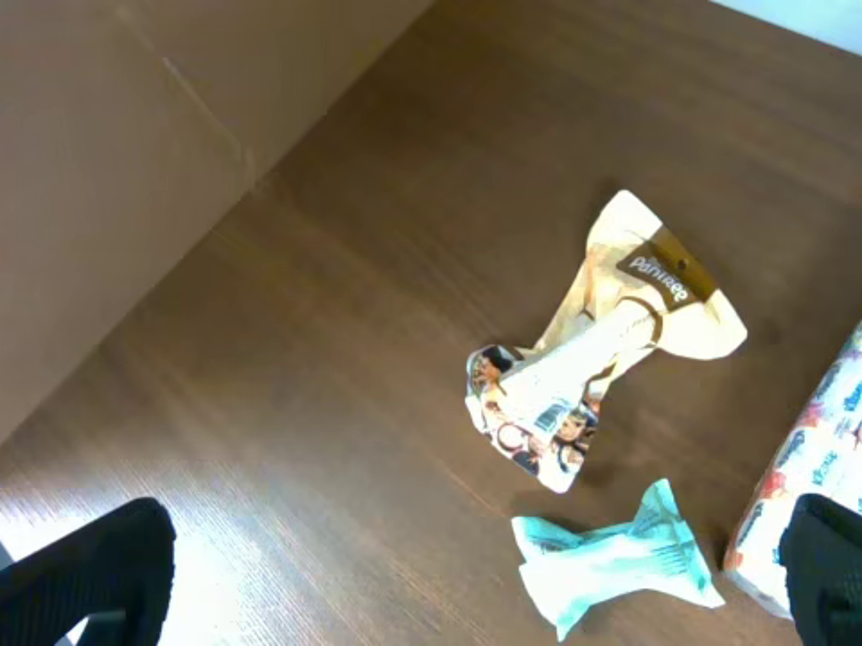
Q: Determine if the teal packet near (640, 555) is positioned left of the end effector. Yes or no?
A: No.
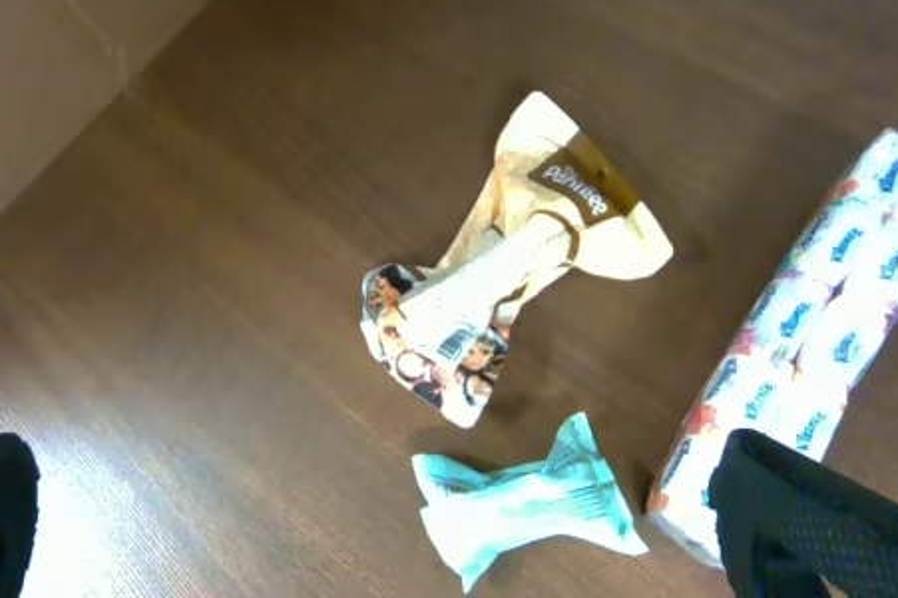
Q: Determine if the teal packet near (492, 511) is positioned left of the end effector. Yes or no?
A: No.
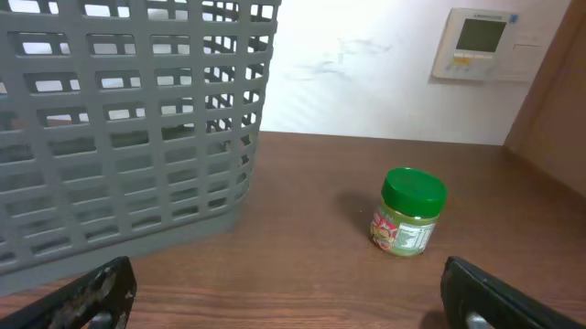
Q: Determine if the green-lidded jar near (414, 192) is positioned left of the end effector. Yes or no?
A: No.
